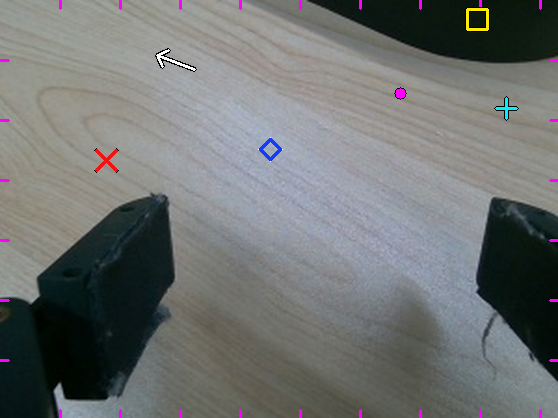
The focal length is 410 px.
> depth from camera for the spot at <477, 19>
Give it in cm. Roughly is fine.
Somewhere near 14 cm.
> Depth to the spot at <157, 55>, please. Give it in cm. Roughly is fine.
The depth is 15 cm.
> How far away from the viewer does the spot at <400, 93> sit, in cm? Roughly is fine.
The camera is 15 cm from the spot at <400, 93>.
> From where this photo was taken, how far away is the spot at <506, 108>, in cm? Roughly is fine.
Depth: 14 cm.
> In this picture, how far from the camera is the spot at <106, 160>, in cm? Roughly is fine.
It's about 13 cm away.
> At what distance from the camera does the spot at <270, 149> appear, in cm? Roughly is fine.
Looks like 14 cm.
